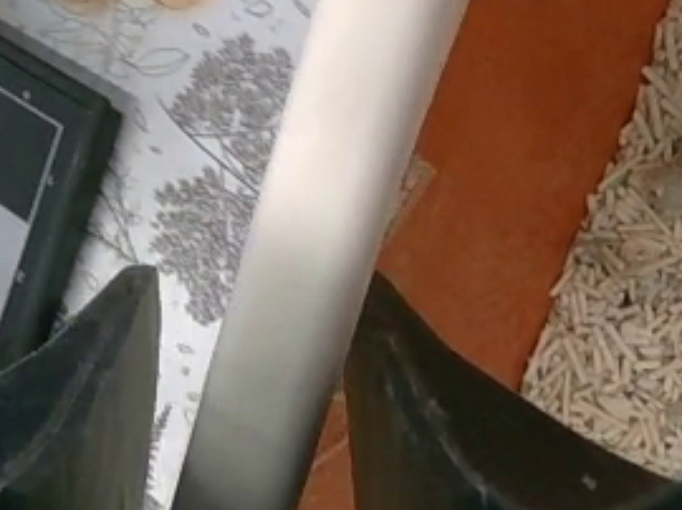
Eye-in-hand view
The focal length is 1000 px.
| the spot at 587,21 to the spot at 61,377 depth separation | 0.088 m |
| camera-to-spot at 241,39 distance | 0.294 m |
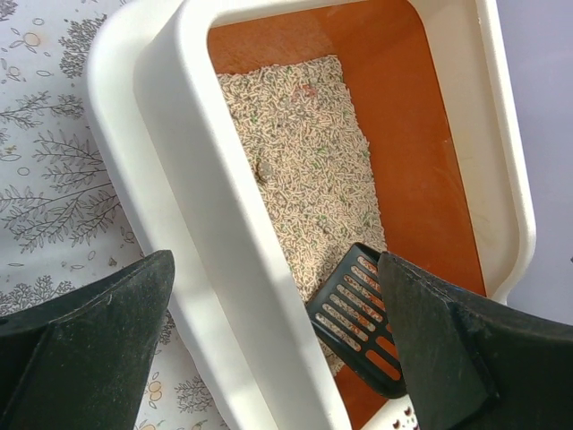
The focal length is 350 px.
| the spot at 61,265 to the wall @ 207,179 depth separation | 0.100 m |
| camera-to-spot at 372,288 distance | 0.342 m |
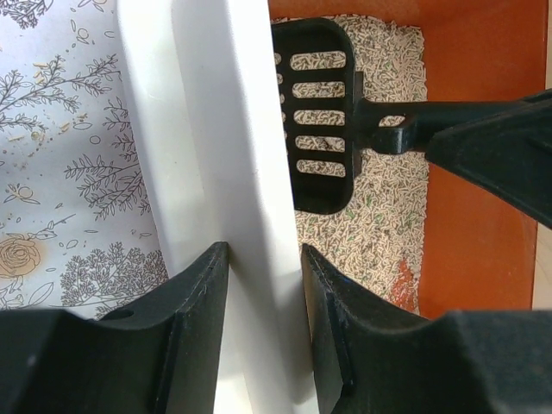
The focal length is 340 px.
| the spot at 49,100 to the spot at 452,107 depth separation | 0.075 m |
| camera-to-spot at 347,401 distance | 0.074 m |
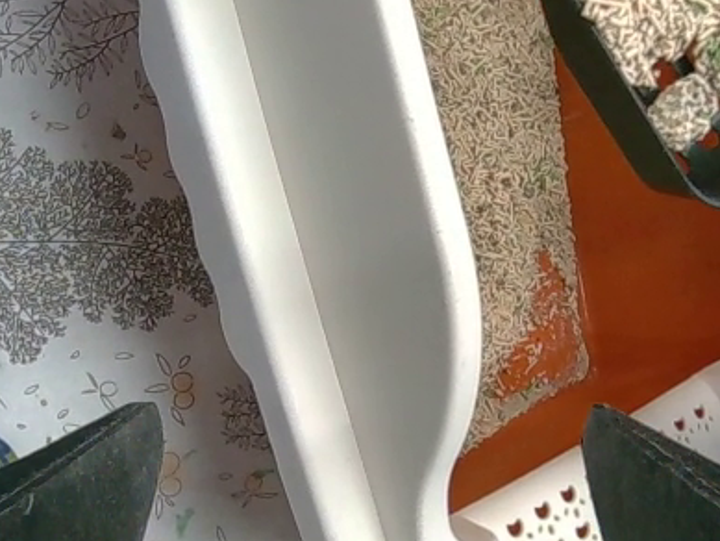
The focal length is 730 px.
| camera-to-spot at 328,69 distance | 0.199 m |
